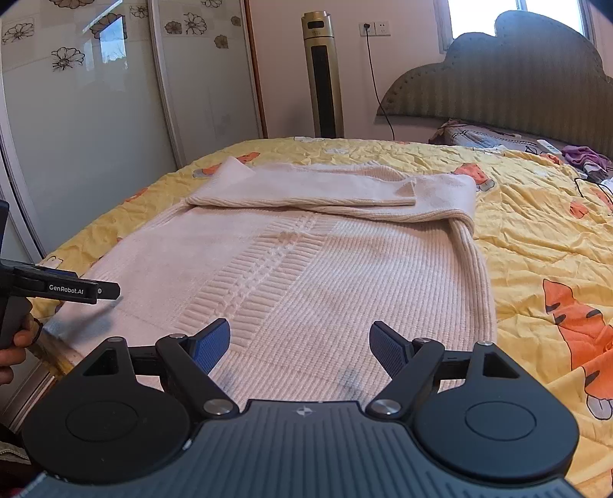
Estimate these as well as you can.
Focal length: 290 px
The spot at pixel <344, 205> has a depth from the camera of 39 centimeters.
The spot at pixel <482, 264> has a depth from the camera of 24 centimeters.
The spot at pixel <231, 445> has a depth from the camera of 4 centimeters.
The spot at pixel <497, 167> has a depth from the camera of 56 centimeters.
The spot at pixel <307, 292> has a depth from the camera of 26 centimeters.
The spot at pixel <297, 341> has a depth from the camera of 21 centimeters.
